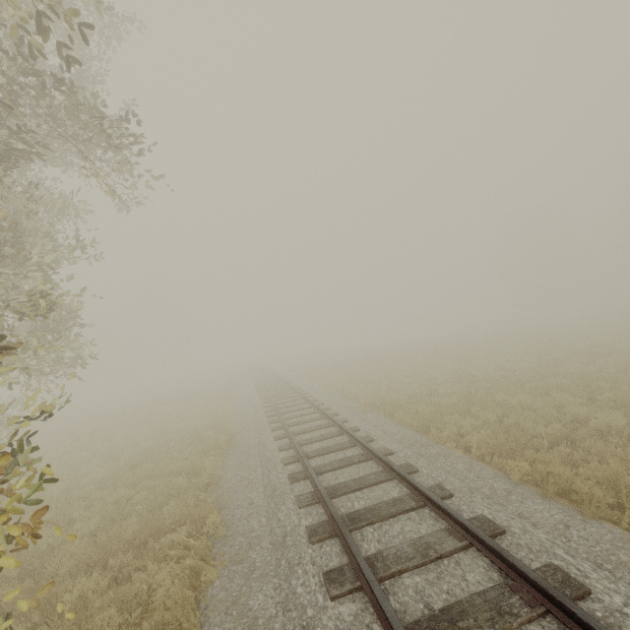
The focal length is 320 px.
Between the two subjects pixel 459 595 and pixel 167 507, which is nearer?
pixel 459 595

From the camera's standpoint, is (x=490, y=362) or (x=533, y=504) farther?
(x=490, y=362)

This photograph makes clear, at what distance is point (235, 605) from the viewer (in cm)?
405

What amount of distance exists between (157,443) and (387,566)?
12235 millimetres

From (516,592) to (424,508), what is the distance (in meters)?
1.86

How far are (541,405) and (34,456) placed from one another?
67.4ft

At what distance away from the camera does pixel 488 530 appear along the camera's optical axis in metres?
4.31

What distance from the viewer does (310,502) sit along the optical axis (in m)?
5.83

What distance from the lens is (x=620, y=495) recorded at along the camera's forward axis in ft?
17.2

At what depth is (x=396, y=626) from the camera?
3002 mm

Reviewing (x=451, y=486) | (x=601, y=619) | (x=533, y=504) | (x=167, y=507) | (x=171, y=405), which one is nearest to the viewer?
(x=601, y=619)

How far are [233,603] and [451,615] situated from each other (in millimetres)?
2692

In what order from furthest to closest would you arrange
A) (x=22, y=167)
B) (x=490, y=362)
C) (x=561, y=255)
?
(x=561, y=255)
(x=490, y=362)
(x=22, y=167)

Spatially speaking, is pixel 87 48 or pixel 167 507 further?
pixel 87 48

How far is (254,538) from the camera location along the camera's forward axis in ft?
17.7

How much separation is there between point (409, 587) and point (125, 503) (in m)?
8.18

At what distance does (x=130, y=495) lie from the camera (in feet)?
28.4

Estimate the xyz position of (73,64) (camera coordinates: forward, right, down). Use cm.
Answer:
(486, -373, -386)
